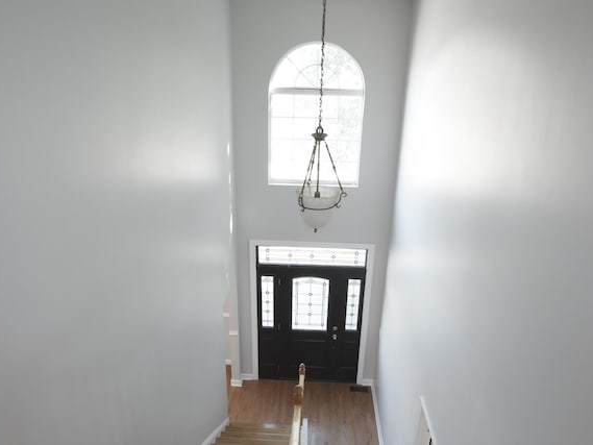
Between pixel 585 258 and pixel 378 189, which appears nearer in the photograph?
pixel 585 258

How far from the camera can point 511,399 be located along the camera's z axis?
2405mm

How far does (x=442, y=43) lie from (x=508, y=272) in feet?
8.06

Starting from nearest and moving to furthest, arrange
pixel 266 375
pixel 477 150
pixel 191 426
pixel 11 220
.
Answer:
pixel 11 220 < pixel 477 150 < pixel 191 426 < pixel 266 375

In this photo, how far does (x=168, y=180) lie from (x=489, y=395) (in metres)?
2.55

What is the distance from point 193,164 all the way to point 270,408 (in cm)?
445

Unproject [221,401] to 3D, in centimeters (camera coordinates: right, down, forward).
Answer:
(-93, 222, 561)

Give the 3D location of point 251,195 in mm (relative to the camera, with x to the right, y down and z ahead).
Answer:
(-632, -382, 6395)

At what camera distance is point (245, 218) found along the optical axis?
6514 mm

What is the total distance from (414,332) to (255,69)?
147 inches

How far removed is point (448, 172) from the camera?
3.70 metres

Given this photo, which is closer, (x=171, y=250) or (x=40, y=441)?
(x=40, y=441)

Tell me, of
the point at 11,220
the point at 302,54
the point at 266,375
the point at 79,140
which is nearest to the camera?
the point at 11,220

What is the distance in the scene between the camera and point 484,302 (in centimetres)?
280

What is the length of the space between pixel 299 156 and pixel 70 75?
455 cm

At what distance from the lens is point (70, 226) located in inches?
80.7

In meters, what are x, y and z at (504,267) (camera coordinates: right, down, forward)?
(1.15, 0.25, 2.53)

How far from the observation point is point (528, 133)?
7.54 ft

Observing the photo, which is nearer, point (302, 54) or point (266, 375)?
point (302, 54)

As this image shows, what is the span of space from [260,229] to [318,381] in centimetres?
286

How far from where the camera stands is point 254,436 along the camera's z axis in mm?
5550

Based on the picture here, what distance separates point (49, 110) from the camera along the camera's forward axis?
1.85m

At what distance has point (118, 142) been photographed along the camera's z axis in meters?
2.50
